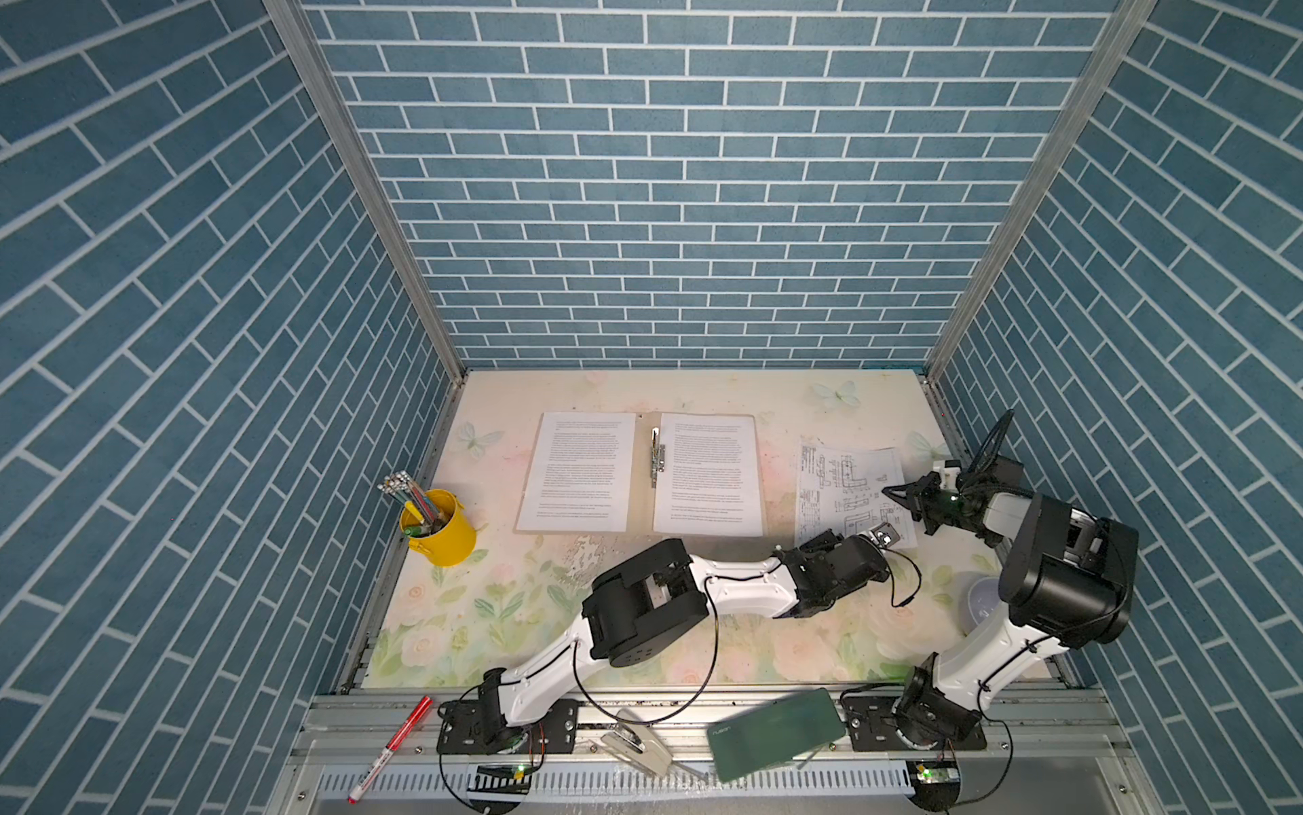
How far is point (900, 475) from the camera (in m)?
0.99
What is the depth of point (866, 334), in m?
1.21
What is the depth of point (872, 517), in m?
0.92
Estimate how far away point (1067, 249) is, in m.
0.86
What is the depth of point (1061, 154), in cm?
86.3
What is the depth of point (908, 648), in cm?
83.5
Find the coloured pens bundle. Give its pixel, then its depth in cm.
(421, 515), 85.7 cm
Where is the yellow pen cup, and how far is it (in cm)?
(436, 525), 82.8 cm
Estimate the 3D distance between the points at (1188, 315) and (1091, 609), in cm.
44.7
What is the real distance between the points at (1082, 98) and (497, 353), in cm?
123.4
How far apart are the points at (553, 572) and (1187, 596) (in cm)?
92.8
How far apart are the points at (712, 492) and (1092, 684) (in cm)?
69.2
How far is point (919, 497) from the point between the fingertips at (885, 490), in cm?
10.6
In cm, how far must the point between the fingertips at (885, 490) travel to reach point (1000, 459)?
21.4
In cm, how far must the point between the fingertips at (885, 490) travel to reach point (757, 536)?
26.3
